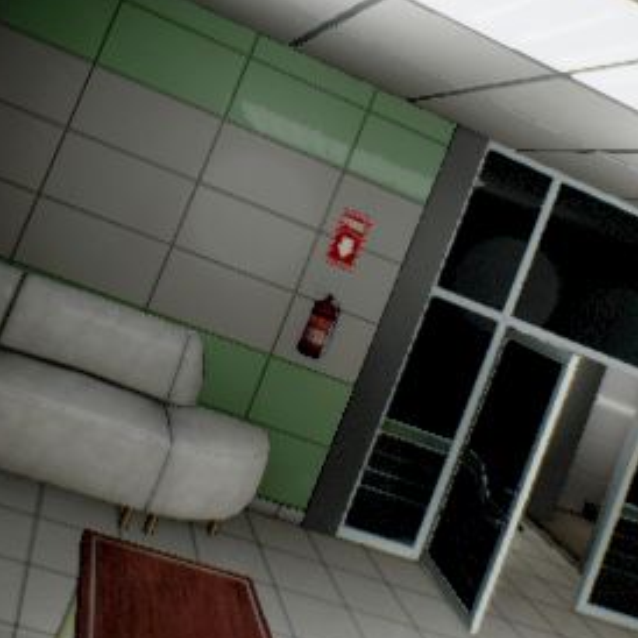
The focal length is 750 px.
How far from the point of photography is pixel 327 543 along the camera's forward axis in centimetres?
596

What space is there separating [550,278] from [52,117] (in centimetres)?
413

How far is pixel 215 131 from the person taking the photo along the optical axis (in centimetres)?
525

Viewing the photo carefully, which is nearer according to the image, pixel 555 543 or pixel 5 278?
pixel 5 278

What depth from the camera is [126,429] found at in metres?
4.62

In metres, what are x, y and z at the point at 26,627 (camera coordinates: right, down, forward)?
(-1.30, 1.31, 3.54)

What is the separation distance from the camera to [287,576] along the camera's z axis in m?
5.17

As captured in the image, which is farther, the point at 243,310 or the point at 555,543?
the point at 555,543

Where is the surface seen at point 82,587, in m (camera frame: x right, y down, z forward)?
(-0.89, 0.97, 2.99)

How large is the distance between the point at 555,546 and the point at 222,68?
20.5 ft

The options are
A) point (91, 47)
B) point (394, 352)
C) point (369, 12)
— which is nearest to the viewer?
point (369, 12)

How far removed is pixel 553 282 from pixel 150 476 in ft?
11.7

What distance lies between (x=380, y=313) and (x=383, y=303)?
0.24ft

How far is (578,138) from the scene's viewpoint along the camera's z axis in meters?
4.80

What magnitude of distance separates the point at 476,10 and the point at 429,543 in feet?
14.7

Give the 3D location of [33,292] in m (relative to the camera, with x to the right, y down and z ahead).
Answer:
(-1.92, -0.20, 4.95)

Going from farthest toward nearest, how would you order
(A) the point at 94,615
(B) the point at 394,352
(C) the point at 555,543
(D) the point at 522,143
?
(C) the point at 555,543 → (B) the point at 394,352 → (D) the point at 522,143 → (A) the point at 94,615

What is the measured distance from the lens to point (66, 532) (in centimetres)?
444

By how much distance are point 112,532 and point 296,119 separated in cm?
300

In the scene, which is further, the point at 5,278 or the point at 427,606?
the point at 427,606

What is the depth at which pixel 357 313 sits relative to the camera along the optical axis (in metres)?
5.87

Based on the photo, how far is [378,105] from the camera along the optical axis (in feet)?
18.2

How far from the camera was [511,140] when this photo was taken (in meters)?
5.60
